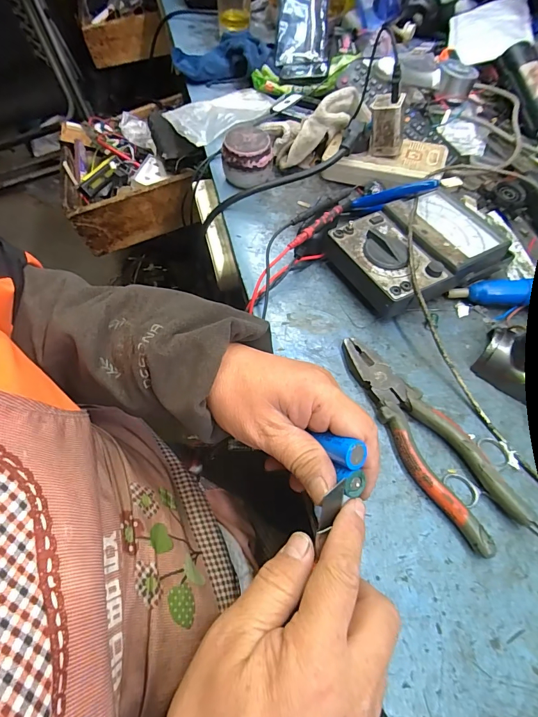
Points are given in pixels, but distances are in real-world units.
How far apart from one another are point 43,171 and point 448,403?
2.01 meters

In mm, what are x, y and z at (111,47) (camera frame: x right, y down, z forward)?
(-471, -928, 1124)

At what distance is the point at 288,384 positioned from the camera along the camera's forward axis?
0.24 meters

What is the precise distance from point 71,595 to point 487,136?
26.65 inches

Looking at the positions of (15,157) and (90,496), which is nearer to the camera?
(90,496)

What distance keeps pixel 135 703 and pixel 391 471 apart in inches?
8.94

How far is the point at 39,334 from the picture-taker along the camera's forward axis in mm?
294

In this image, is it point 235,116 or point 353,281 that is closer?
point 353,281

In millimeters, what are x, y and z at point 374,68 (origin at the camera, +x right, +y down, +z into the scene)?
(153, -420, 545)

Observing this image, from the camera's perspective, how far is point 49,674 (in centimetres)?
13.9

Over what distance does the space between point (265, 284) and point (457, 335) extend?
7.96 inches

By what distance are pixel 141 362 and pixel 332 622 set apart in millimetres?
185

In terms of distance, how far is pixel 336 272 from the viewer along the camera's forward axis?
418mm

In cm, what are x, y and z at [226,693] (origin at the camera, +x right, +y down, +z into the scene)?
(-1.9, 14.8, 16.6)

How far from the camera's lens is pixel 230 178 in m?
0.48

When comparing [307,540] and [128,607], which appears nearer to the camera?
[307,540]

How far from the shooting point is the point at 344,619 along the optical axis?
181 millimetres

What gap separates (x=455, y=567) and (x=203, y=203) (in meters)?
0.50

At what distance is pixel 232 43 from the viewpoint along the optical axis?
63.3 cm

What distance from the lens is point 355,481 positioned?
23.4cm

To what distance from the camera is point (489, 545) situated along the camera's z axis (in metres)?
0.26

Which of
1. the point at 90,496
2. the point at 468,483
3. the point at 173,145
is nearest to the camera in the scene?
the point at 90,496

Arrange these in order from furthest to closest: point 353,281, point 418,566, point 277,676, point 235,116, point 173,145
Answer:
point 173,145
point 235,116
point 353,281
point 418,566
point 277,676
